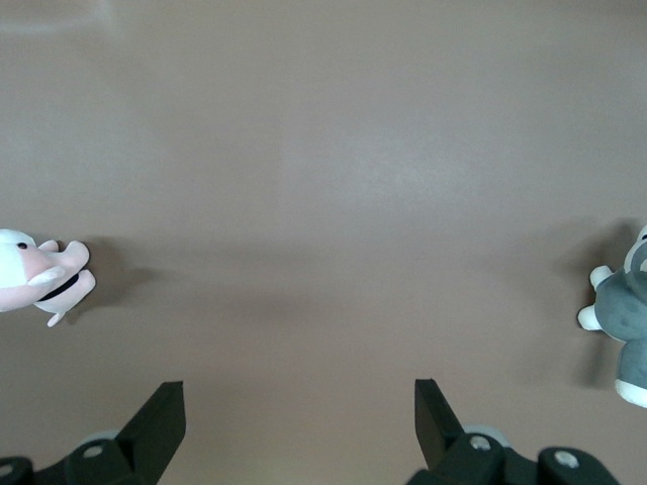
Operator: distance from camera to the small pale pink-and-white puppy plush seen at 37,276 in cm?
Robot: 53.6 cm
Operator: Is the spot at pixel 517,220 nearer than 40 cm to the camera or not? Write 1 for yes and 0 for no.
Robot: 0
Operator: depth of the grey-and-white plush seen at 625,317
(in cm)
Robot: 57.9 cm
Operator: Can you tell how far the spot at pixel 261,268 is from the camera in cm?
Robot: 66.2 cm
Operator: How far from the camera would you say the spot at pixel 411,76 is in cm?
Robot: 62.5 cm
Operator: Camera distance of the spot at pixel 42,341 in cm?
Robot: 68.3 cm
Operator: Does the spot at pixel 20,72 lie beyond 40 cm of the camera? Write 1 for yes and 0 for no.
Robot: 1
